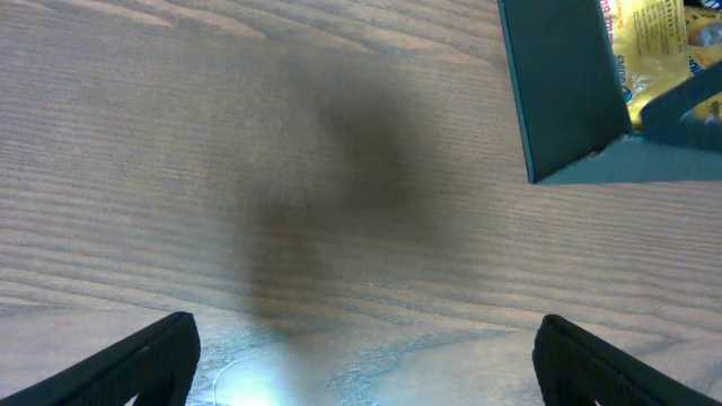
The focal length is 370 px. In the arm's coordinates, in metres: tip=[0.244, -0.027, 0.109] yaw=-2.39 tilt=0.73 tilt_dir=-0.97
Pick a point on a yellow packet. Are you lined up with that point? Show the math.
Yellow packet: pixel (643, 21)
Spot straight below the gripper: (333, 316)
Gap right in the picture ≈ 0.155 m
Gap up in the picture ≈ 0.153 m
Picture right, in the arm's axes = (cos(yaw), sin(yaw)) = (cos(-2.39), sin(-2.39)) = (-0.731, -0.683)
Picture up, in the arm's axes = (-sin(yaw), cos(yaw)) = (0.683, -0.731)
Move = gap right × picture right + gap up × picture up = 0.155 × (-0.731, -0.683) + 0.153 × (0.683, -0.731) = (-0.009, -0.218) m
New position = tip + move = (0.244, -0.027) + (-0.009, -0.218) = (0.235, -0.245) m
Distance to move = √((-0.009)² + (-0.218)²) = 0.218 m
Lined up (within 0.02 m)? 0.218 ≥ 0.02, so no
